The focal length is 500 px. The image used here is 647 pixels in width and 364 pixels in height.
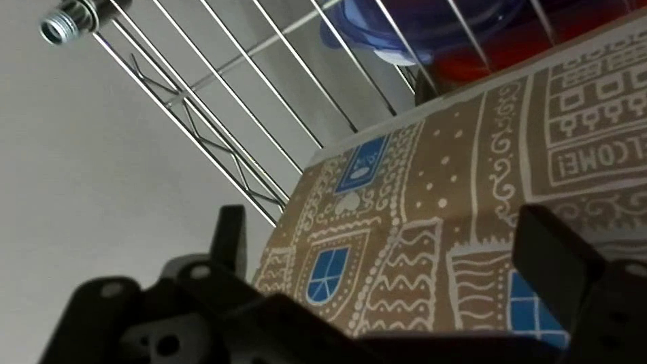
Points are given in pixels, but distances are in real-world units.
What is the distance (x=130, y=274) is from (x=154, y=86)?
20.4 centimetres

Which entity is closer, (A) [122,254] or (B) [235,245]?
(B) [235,245]

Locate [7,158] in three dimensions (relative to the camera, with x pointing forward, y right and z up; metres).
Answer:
(0.386, -0.254, 0.019)

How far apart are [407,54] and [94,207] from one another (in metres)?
0.32

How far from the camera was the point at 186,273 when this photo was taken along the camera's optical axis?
11.3cm

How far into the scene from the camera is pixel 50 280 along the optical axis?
0.41 metres

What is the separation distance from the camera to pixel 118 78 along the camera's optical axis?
478mm

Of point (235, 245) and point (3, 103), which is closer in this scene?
point (235, 245)

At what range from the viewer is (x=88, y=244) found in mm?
438

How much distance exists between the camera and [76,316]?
0.10 m

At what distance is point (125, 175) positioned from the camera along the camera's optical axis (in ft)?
1.56

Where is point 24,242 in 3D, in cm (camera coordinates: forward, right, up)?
(39.2, -24.3, -4.9)

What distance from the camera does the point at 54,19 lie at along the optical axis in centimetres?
29.5

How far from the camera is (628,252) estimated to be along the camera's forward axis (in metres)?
0.15

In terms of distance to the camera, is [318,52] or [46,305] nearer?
[46,305]

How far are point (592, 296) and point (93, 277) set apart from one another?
441 millimetres

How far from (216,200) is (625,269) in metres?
0.49

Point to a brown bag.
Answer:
(437, 185)

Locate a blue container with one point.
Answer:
[430, 7]
